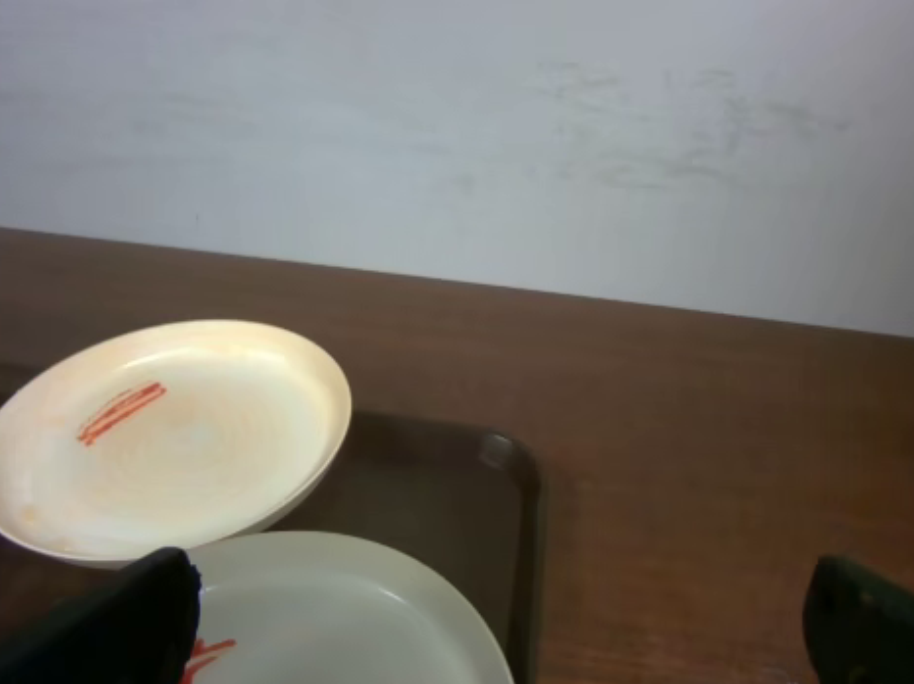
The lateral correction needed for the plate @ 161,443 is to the left.
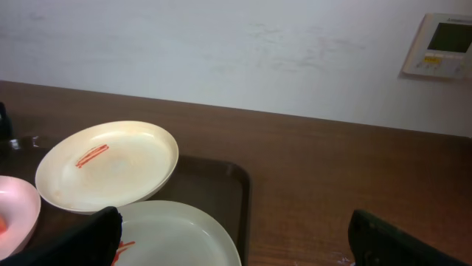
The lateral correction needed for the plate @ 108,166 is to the left.
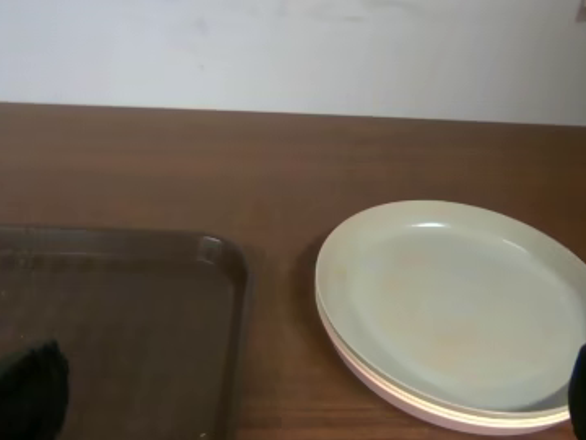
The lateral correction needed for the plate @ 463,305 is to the right.
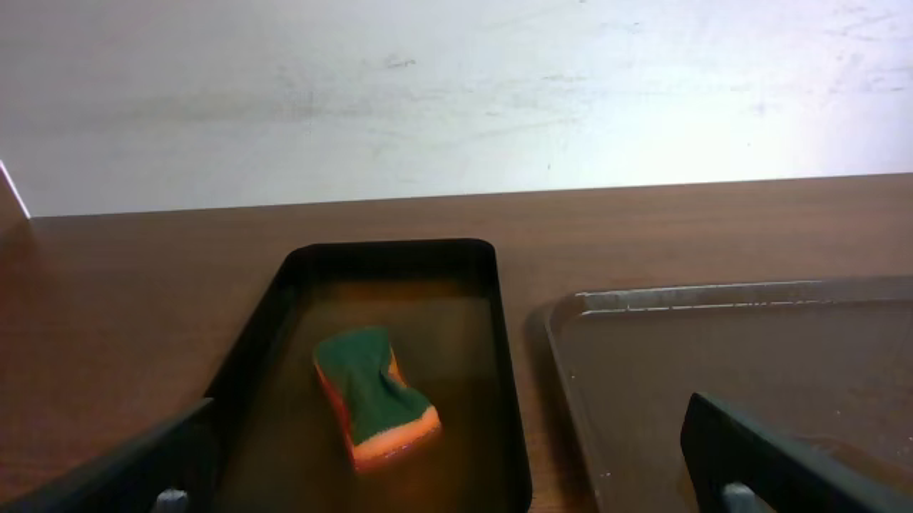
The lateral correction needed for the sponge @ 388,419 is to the left.
